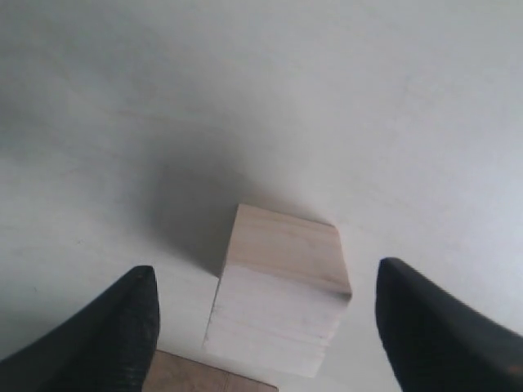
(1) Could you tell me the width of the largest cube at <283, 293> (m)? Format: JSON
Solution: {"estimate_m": 0.039}
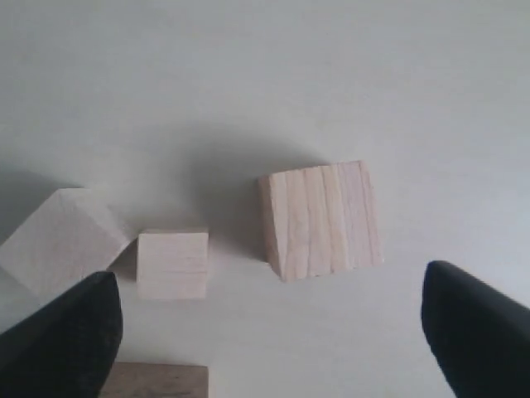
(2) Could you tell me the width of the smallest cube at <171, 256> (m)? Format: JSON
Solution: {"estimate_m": 0.040}
